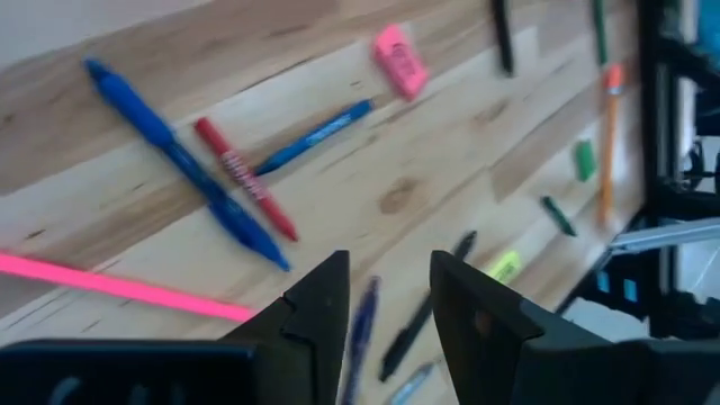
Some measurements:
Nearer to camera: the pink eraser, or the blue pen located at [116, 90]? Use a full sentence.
Between the pink eraser and the blue pen located at [116, 90], the one that comes first in depth is the blue pen.

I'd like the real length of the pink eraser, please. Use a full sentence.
The true length of the pink eraser, not its pixel size, is 0.049 m.

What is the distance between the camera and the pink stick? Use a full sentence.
Looking through the camera, the pink stick is about 0.185 m away.

